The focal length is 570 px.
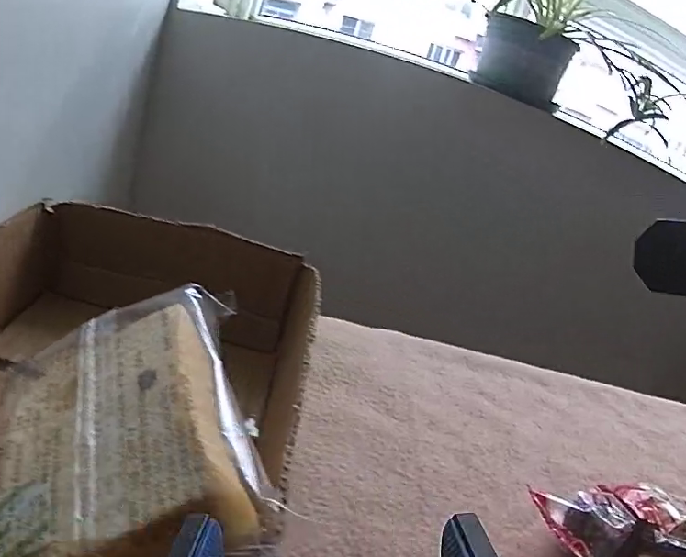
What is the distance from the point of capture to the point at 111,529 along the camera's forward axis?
4.71 inches

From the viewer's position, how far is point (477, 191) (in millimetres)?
803

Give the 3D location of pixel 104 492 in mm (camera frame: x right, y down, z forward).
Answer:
(-63, 54, 130)

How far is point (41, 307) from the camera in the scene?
29.7 centimetres

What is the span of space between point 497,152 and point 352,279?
28.4 centimetres

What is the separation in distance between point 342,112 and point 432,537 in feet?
2.030

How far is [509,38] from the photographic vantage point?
73.9cm

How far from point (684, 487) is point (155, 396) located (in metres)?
0.359

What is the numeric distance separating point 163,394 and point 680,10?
1899 mm

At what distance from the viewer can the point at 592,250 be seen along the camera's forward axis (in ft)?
2.797

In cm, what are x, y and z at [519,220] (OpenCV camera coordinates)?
(26.4, -9.3, 82.6)

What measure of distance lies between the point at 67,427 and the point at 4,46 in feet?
0.875

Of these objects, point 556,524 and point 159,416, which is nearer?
point 159,416

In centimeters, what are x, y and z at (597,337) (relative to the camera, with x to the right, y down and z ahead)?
(44.5, 8.9, 91.9)

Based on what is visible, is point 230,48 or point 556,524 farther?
point 230,48

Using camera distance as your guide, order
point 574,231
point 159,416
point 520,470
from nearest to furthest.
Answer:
point 159,416 < point 520,470 < point 574,231

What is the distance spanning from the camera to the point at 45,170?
16.47 inches

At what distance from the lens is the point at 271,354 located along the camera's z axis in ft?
1.059

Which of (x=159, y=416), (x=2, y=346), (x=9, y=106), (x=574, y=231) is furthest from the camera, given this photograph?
(x=574, y=231)

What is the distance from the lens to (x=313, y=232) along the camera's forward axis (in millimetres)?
808

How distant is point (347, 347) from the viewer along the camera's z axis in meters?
0.359

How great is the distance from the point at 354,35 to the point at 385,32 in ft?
0.273

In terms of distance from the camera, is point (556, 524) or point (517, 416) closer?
point (556, 524)
